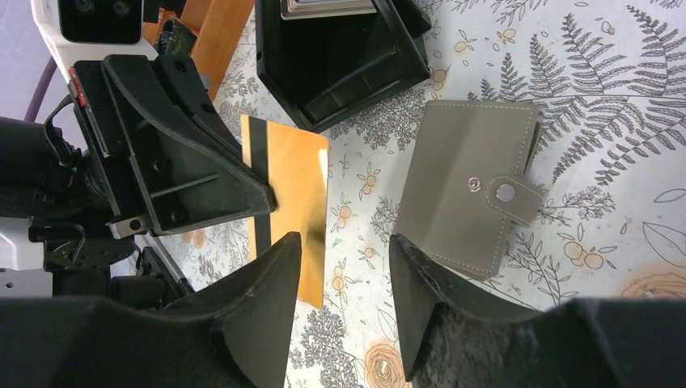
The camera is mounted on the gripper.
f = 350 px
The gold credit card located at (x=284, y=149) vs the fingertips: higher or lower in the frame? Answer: Higher
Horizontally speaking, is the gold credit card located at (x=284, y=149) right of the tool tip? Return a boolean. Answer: False
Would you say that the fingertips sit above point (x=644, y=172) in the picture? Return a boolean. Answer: False
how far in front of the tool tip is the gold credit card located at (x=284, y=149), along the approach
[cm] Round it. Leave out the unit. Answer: 3
